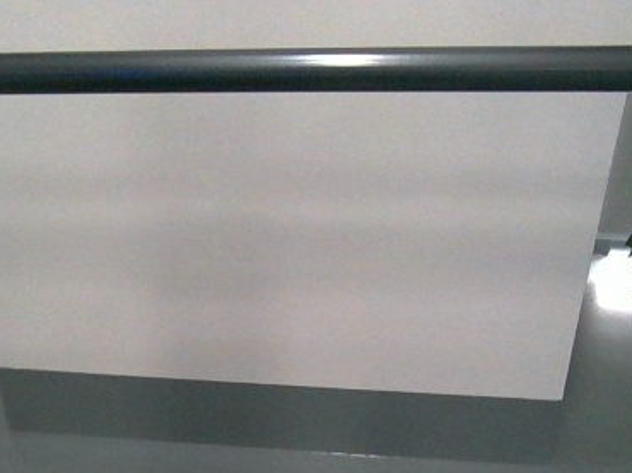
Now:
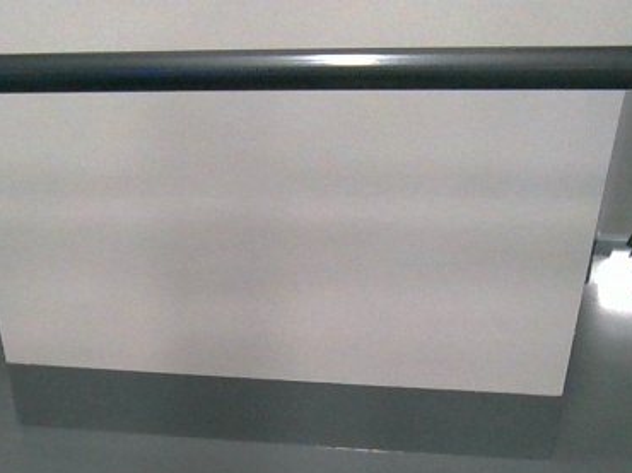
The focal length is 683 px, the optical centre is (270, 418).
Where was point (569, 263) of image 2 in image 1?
[570, 265]
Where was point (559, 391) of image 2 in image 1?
[559, 395]
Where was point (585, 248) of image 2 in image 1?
[585, 249]
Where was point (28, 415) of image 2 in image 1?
[18, 421]
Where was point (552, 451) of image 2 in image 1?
[552, 456]
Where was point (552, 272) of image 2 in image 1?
[553, 275]
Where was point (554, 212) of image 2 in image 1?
[555, 214]
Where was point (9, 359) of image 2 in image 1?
out of view
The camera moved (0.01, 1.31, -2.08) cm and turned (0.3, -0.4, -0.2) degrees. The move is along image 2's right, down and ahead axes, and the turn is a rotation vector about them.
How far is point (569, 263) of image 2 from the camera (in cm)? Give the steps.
Same point in image 1: (570, 265)
Lens distortion: small
Without the rotation = (570, 265) rotated by (-0.3, 0.4, 0.2) degrees = (576, 269)
Parallax in x = 576 - 569 = 7 px, too small to triangulate
Depth by eye ≈ 88.1 cm
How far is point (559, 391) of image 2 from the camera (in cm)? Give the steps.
Same point in image 1: (559, 395)
Lens distortion: small
Without the rotation = (559, 395) rotated by (-0.3, 0.4, 0.2) degrees = (565, 400)
Parallax in y = 400 - 391 = 9 px, too small to triangulate
Depth by eye ≈ 98.4 cm
